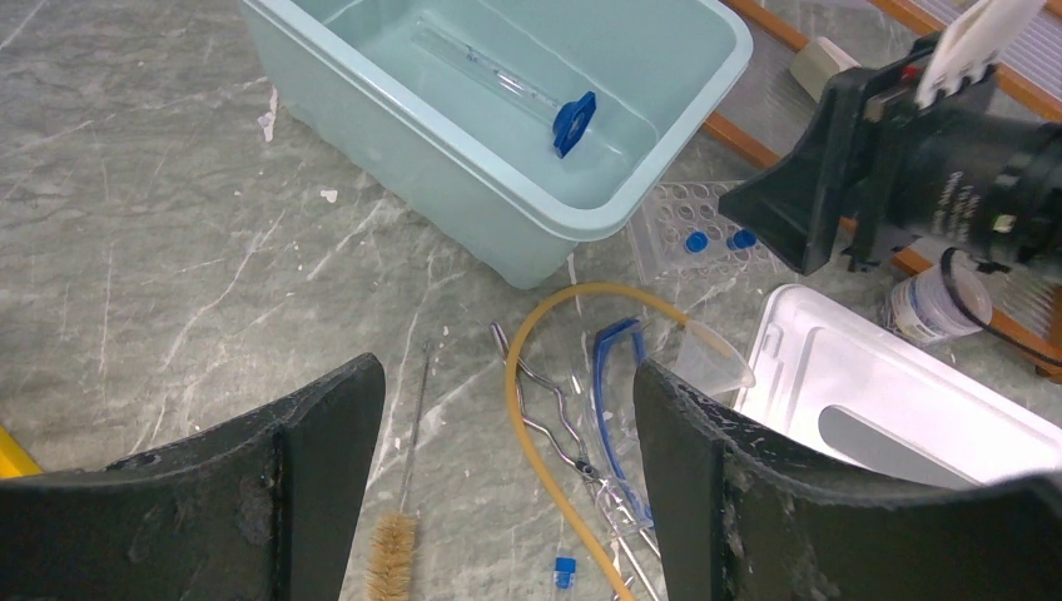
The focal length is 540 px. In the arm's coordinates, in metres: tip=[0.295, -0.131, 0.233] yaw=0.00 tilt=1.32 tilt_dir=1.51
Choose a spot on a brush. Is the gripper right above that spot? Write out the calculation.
Brush: at (391, 557)
Where the gripper would land: (441, 470)
Error right in the image: about -0.026 m
Error up in the image: about -0.051 m
Image right, in the arm's axes = (cos(yaw), sin(yaw)) = (cos(0.00), sin(0.00)) = (1.000, 0.000)
Image up, in the arm's axes = (-sin(yaw), cos(yaw)) = (0.000, 1.000)
Move = error right * image right + error up * image up = -0.026 * (1.000, 0.000) + (-0.051) * (0.000, 1.000) = (-0.026, -0.051) m
New position = tip + move = (0.295, -0.131) + (-0.026, -0.051) = (0.269, -0.182) m
Distance to move = sqrt((-0.026)^2 + (-0.051)^2) = 0.057 m
Lined up (within 0.02 m)? 0.057 >= 0.02, so no
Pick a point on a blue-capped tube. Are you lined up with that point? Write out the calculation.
Blue-capped tube: at (570, 123)
Where the gripper would land: (441, 470)
Error right in the image: about 0.076 m
Error up in the image: about 0.260 m
Image right, in the arm's axes = (cos(yaw), sin(yaw)) = (cos(0.00), sin(0.00)) = (1.000, 0.000)
Image up, in the arm's axes = (-sin(yaw), cos(yaw)) = (0.000, 1.000)
Move = error right * image right + error up * image up = 0.076 * (1.000, 0.000) + 0.260 * (0.000, 1.000) = (0.076, 0.260) m
New position = tip + move = (0.295, -0.131) + (0.076, 0.260) = (0.371, 0.129) m
Distance to move = sqrt(0.076^2 + 0.260^2) = 0.271 m
Lined up (within 0.02 m)? 0.271 >= 0.02, so no
